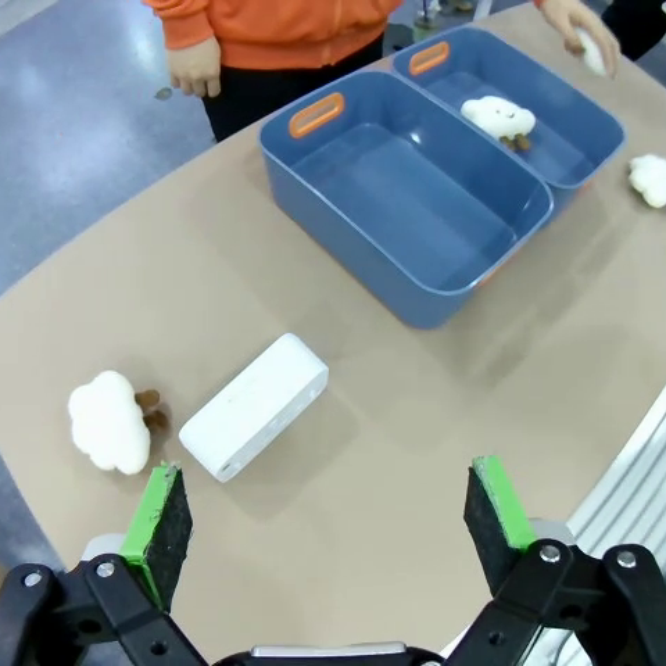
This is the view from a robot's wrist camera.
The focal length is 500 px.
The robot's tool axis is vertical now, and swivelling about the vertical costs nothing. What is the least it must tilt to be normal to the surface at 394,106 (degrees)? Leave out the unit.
87
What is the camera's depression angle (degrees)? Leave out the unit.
66
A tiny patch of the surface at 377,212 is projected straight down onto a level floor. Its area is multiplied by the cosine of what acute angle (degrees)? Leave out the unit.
1
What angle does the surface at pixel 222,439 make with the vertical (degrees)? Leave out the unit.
83
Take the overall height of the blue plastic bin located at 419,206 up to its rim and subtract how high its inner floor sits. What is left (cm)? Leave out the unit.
8
